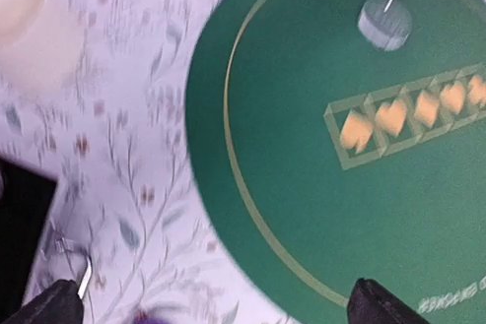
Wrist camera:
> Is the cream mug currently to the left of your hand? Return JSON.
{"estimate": true}
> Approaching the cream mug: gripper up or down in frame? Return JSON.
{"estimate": "up"}
